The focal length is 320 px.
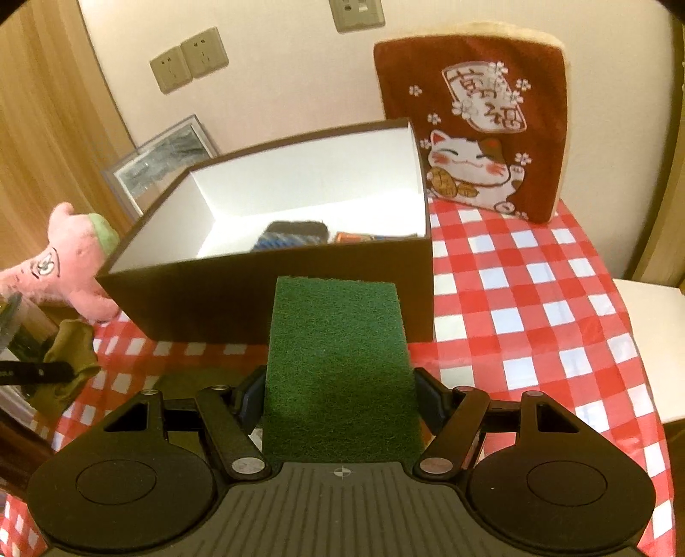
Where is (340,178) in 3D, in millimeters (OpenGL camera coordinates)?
(-1, 164, -425)

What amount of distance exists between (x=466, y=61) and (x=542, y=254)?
0.229 m

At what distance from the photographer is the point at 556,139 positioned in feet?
0.816

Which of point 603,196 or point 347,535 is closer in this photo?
point 347,535

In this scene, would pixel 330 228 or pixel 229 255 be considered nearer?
pixel 229 255

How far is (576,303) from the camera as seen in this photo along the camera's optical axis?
0.255 metres

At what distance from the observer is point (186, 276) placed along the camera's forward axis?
24.8 cm

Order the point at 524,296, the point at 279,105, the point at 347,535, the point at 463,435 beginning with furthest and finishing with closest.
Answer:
the point at 279,105 > the point at 524,296 > the point at 463,435 > the point at 347,535

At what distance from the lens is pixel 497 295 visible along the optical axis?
290 millimetres

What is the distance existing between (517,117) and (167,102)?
2.145 feet

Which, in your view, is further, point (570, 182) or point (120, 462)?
point (570, 182)

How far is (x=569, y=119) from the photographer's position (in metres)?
0.227

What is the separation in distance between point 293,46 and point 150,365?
1.838 ft

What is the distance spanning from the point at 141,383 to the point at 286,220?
30.3cm

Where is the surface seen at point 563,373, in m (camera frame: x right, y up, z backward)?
(0.189, -0.066, -0.218)

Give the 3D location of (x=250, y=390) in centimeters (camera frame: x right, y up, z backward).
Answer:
(-3.1, -3.3, -10.4)

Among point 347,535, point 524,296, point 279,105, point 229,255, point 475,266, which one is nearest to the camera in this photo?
point 347,535

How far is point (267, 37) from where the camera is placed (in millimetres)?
427

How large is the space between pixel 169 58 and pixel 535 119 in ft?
2.133

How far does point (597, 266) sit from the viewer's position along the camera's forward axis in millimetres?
273

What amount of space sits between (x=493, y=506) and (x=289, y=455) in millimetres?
75

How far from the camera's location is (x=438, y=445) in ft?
0.212

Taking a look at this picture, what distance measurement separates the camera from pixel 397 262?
208 millimetres
